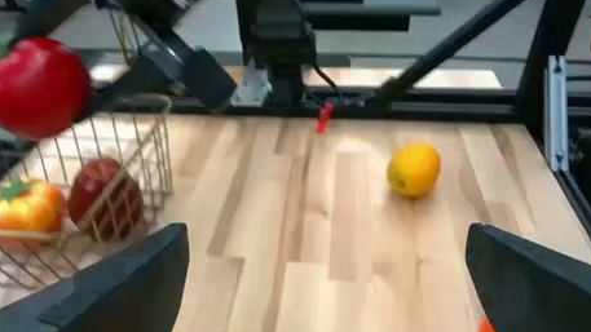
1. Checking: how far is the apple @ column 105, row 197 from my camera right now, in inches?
approximately 14.1 in
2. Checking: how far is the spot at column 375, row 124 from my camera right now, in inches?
approximately 25.0 in
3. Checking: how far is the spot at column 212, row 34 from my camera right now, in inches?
approximately 126.4 in
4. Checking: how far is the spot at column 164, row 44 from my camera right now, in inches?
approximately 11.1 in
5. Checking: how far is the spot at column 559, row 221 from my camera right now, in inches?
approximately 18.3 in
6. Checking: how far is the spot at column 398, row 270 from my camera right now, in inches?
approximately 16.5 in
